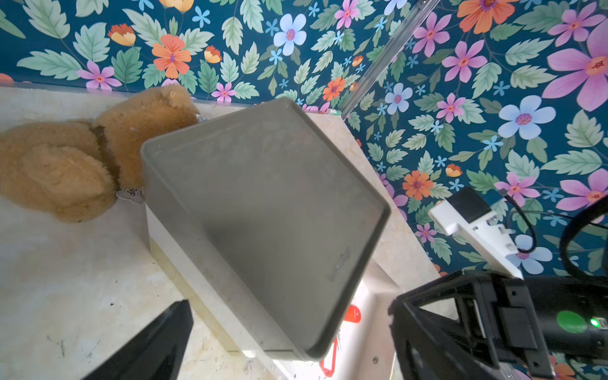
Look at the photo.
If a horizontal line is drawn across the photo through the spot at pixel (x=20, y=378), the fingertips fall above it.
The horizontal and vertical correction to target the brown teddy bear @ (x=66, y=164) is 23.5 centimeters left and 1.4 centimeters up.
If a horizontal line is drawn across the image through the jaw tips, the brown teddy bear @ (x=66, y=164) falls above it.
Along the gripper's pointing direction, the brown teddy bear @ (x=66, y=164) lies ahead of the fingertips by 14.4 centimeters.
